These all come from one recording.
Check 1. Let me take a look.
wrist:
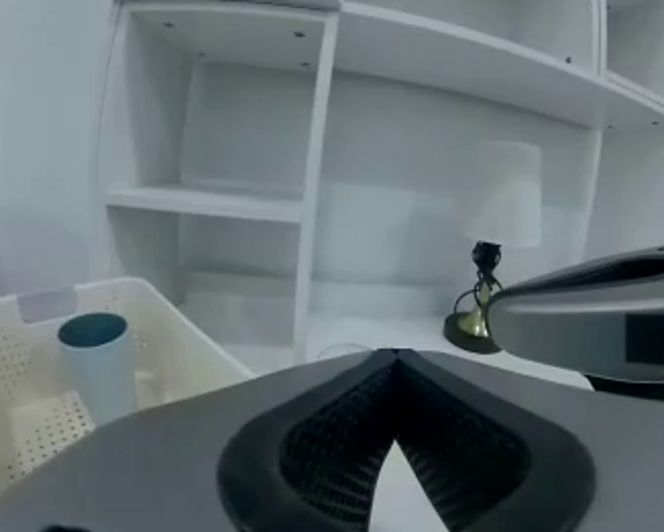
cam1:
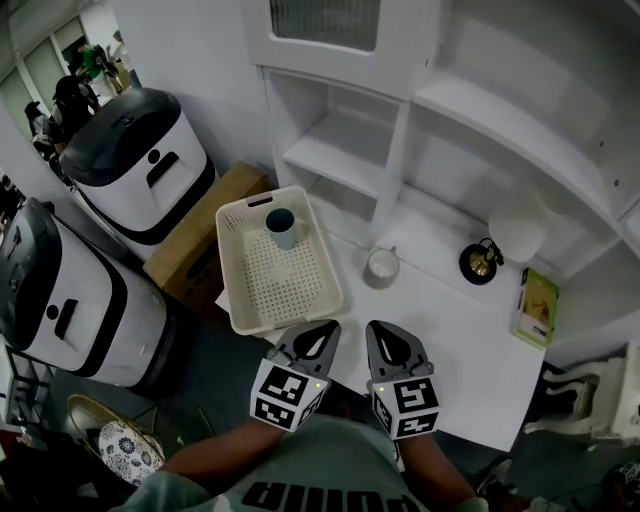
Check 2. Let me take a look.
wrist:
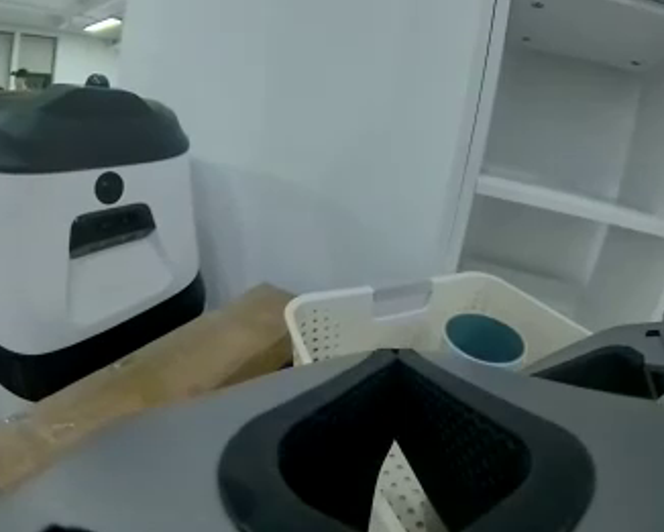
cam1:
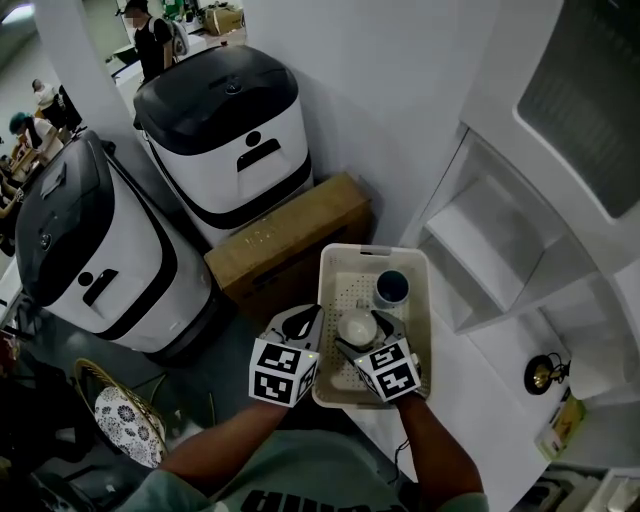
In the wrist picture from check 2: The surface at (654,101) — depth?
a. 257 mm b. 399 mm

a. 257 mm

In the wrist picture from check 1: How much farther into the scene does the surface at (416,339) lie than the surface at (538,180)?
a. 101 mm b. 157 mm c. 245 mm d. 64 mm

b. 157 mm

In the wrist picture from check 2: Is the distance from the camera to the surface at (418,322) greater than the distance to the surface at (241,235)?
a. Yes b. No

b. No

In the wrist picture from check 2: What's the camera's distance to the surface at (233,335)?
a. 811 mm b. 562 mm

b. 562 mm

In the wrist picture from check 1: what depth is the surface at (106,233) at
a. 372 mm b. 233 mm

a. 372 mm

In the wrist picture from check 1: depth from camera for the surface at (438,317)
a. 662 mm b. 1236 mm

a. 662 mm

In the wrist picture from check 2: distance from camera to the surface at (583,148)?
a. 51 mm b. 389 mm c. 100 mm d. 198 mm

b. 389 mm

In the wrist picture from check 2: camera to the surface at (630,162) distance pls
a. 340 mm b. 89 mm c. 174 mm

a. 340 mm

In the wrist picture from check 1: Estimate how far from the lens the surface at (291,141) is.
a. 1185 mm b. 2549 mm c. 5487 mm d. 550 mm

d. 550 mm

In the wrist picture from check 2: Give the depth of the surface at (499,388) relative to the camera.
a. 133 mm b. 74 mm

b. 74 mm

